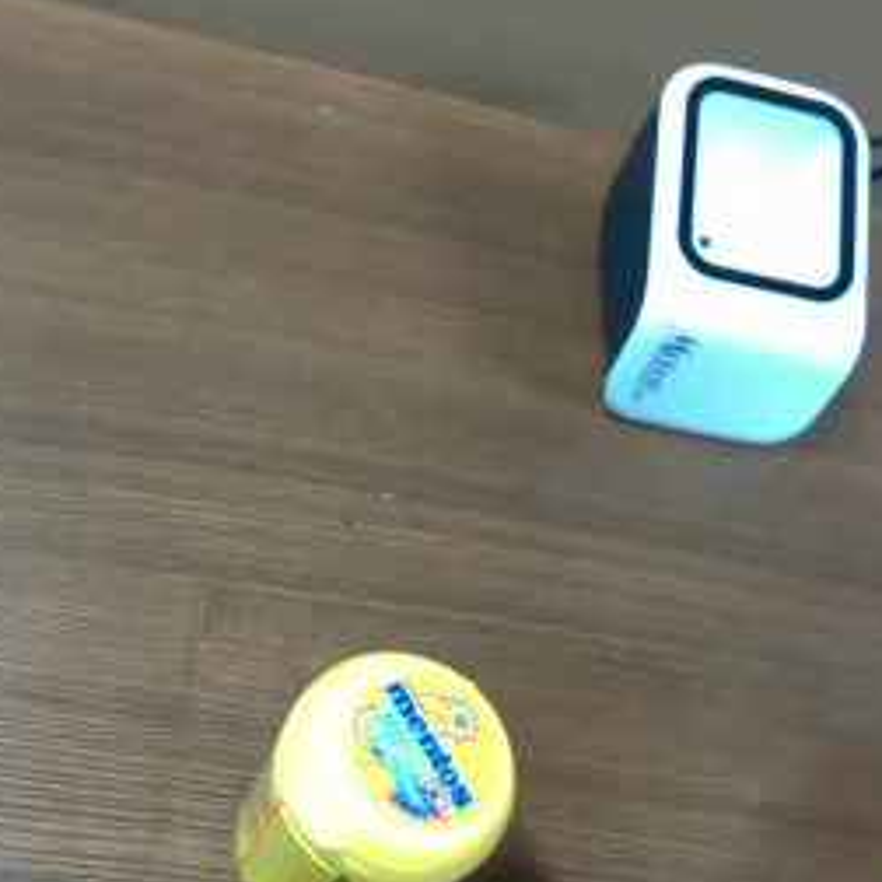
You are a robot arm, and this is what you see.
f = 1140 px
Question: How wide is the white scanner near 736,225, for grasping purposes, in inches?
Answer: 3.9 inches

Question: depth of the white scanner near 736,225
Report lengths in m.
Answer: 0.421 metres

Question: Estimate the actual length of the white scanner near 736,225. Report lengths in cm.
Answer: 14.1 centimetres

